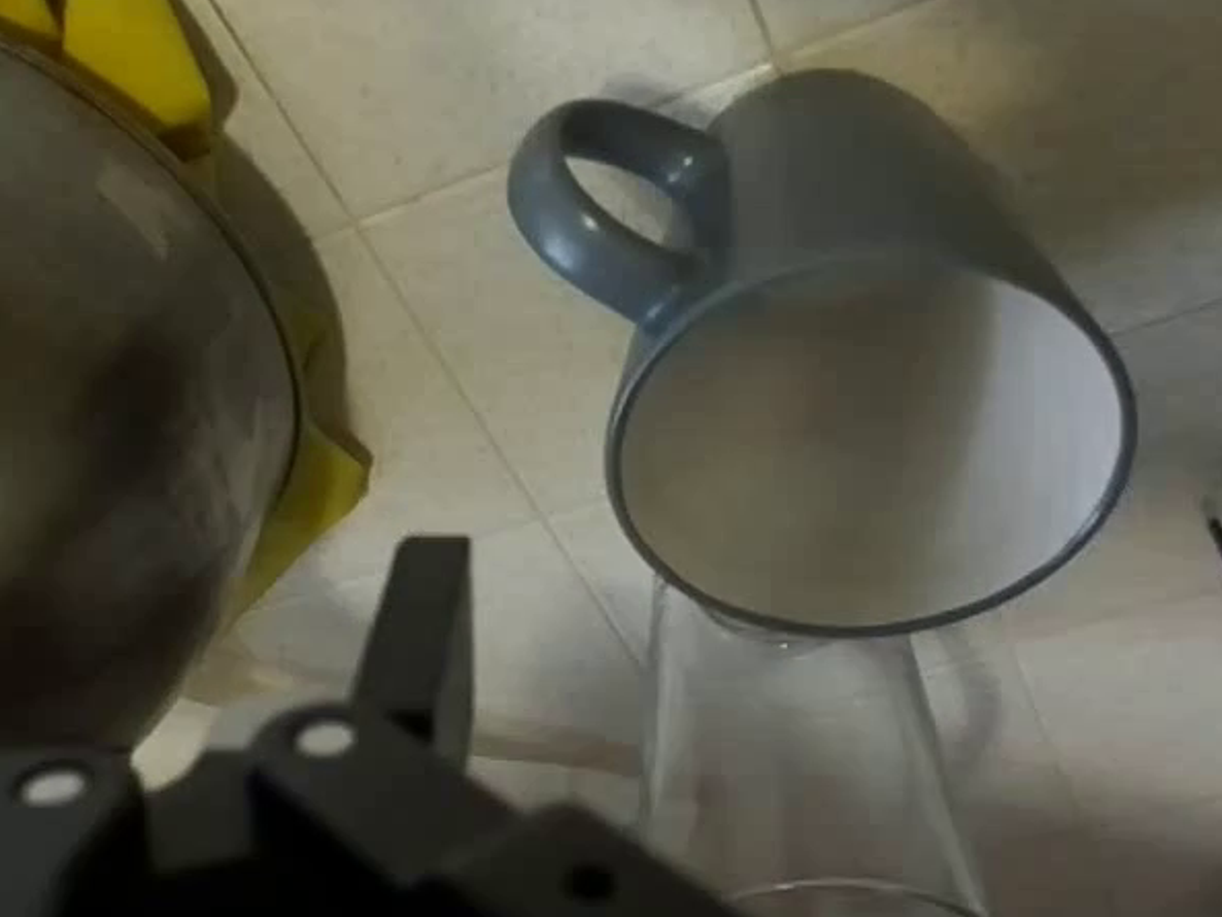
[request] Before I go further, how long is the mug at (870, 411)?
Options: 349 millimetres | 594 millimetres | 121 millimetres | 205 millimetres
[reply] 121 millimetres
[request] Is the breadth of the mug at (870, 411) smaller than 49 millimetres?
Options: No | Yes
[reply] No
